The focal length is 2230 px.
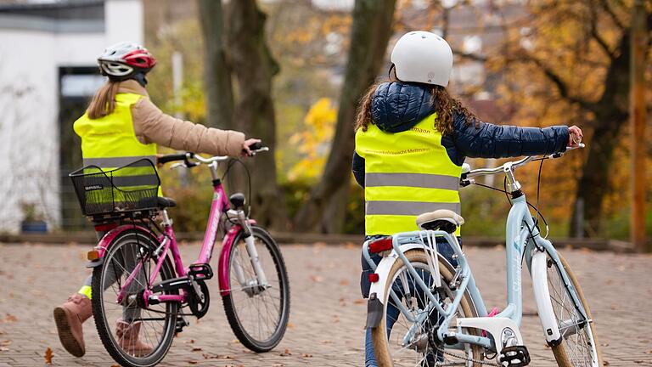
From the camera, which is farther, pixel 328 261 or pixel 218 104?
pixel 218 104

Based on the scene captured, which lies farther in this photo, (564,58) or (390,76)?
(564,58)

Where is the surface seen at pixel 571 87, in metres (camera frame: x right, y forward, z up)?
(5.36, 48.75, 2.08)

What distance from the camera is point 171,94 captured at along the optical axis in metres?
58.3

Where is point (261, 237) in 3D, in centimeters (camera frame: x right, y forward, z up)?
(-41, 1433, -35)

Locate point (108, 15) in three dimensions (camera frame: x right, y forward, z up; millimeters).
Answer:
(-6288, 64500, 4842)

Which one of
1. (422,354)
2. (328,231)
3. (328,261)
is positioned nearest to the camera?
(422,354)

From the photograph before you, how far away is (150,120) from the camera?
1300cm

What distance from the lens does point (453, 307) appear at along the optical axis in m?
9.46

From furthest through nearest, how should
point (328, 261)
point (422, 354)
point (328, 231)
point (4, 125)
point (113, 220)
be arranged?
1. point (4, 125)
2. point (328, 231)
3. point (328, 261)
4. point (113, 220)
5. point (422, 354)

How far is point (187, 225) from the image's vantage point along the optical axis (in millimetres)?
36437

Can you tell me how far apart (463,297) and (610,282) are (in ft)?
44.7

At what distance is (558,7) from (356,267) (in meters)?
19.3

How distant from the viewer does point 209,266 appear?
13.2 m

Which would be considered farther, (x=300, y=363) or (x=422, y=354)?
(x=300, y=363)

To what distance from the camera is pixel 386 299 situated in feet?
29.2

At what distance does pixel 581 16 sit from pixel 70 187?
10.5 meters

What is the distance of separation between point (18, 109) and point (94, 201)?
32708 mm

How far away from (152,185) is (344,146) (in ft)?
73.2

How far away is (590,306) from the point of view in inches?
761

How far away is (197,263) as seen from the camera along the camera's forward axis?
13164 millimetres

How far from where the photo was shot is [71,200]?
4041 cm

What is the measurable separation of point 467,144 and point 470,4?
35.0 m
